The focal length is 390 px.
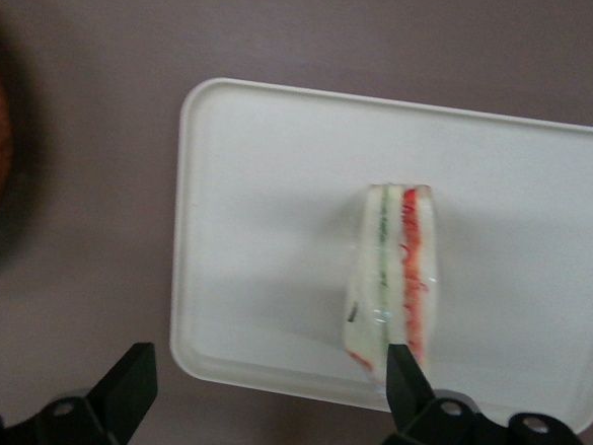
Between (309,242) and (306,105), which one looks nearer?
(306,105)

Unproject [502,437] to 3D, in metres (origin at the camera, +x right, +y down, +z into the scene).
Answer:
(0.052, 0.054, 0.098)

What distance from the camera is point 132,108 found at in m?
0.32

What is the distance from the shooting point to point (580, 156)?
0.958ft

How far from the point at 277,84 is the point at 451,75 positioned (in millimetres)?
132

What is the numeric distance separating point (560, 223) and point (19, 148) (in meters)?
0.45

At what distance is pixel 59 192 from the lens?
346 millimetres

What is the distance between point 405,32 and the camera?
0.29 m

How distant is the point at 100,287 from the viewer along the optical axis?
36.6 centimetres

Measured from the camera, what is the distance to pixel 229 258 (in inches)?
13.57

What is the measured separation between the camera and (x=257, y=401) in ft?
1.24

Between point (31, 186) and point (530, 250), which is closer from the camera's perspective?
point (530, 250)

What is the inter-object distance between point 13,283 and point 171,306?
0.508 ft

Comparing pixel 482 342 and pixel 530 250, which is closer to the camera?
pixel 530 250

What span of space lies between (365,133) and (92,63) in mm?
225

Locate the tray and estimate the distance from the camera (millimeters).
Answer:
(260, 176), 324 millimeters

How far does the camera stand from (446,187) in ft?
1.01

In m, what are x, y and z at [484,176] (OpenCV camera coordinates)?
(0.147, -0.036, 0.303)
